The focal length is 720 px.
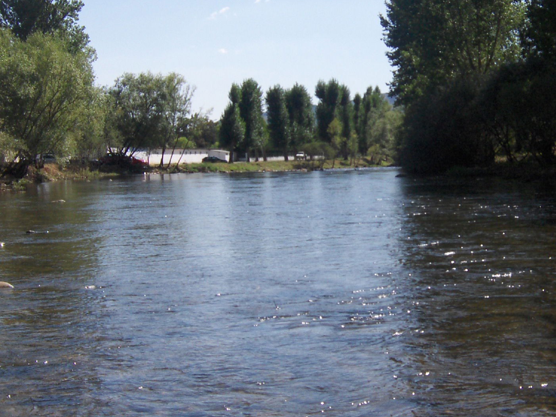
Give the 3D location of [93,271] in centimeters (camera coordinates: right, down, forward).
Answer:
(-384, 130, 1556)

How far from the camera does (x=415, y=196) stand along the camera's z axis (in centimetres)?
3398

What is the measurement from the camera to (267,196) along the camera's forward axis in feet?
133

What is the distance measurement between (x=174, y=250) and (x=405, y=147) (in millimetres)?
40701

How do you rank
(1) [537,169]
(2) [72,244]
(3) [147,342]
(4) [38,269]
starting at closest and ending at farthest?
(3) [147,342] → (4) [38,269] → (2) [72,244] → (1) [537,169]

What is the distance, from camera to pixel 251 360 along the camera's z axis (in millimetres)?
8476

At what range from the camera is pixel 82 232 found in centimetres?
2310

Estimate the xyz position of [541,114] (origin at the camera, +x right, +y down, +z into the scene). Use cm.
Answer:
(1568, -559, 4127)

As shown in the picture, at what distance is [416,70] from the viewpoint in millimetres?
64066

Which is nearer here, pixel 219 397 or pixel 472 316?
pixel 219 397

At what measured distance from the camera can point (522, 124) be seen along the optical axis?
144 feet

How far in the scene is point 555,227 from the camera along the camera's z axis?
1908cm

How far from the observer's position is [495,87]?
148 ft

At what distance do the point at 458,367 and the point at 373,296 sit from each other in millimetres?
4043

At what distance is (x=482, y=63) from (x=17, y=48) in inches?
1469

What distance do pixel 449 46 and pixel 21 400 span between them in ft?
167

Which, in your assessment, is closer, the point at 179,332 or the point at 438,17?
the point at 179,332

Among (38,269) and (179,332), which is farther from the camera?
(38,269)

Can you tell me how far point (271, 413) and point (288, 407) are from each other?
22cm

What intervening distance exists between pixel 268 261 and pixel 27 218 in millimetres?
15264

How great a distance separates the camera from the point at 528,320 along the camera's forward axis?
952cm

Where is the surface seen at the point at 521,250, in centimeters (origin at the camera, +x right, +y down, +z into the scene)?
(542, 93, 1556)

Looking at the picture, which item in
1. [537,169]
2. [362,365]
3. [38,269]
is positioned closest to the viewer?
[362,365]
